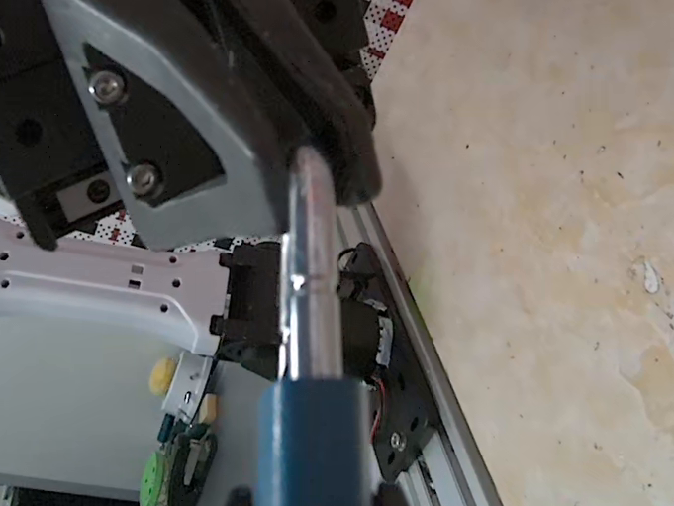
As for the blue padlock near (x=311, y=499) and point (x=347, y=107), the farther away is point (x=347, y=107).
Subtracting the depth of point (x=162, y=7) from that of point (x=593, y=187) gives 0.293 metres.
distance from point (x=593, y=187) to the blue padlock near (x=311, y=499) is roughly 0.373 metres
The distance between the lens and point (x=30, y=481) is 1.057 metres.
Point (x=227, y=429) is at a depth of 0.860 metres.
The distance from the camera to point (x=596, y=26) comes out to 0.430 metres.
Relative to the camera, point (x=547, y=391) sits at a depth of 0.411 metres.
A straight line from point (x=347, y=107) to point (x=547, y=391) would be 0.346 metres long.
